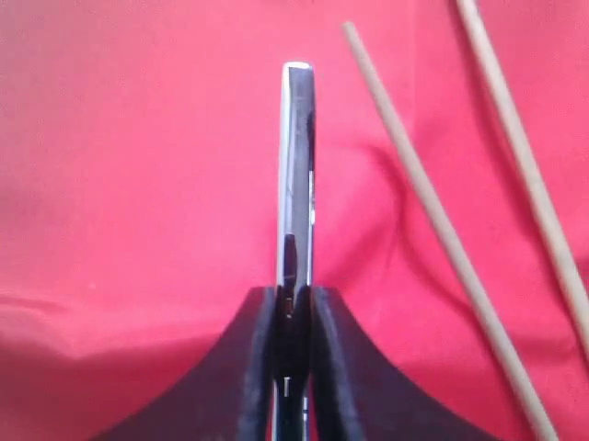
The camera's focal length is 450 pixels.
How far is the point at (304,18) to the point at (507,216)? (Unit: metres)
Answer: 0.121 metres
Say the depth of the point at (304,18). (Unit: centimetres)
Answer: 20.2 centimetres
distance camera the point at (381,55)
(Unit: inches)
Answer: 7.8 inches
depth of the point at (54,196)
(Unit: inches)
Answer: 7.5 inches
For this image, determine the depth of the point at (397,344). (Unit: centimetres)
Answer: 17.8 centimetres
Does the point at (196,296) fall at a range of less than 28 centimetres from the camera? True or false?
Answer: True
